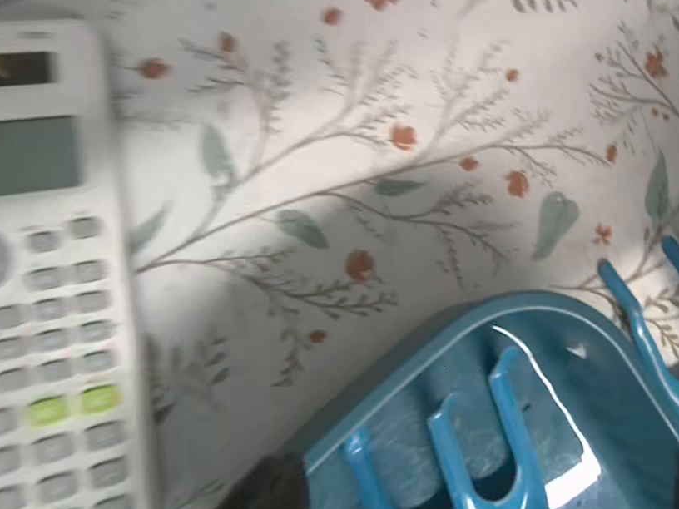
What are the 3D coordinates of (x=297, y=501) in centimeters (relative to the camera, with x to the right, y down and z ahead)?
(-0.6, 3.9, 10.8)

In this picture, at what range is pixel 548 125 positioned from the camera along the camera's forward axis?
23.8cm

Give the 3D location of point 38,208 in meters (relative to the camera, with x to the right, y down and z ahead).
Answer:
(-0.093, -0.016, 0.211)

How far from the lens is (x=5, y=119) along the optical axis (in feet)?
0.684

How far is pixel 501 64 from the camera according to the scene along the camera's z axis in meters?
0.235

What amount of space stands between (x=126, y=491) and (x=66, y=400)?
0.034 metres

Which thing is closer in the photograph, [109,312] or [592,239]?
[109,312]

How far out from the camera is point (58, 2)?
8.69 inches

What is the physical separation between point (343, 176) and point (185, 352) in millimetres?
82

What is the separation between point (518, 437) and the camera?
23.4cm

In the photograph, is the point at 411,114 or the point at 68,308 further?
the point at 411,114

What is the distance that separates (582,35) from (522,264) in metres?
0.106

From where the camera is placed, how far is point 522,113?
0.236 m

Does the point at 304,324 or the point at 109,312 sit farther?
the point at 304,324

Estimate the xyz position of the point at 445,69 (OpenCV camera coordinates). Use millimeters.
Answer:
(46, -75, 233)

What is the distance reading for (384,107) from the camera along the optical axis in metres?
0.232

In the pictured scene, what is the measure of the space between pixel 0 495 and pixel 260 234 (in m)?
0.104

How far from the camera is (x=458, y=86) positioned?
0.234 metres

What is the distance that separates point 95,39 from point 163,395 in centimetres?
11.9

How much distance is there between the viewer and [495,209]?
0.780 feet

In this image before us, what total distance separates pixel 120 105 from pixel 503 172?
0.150 meters
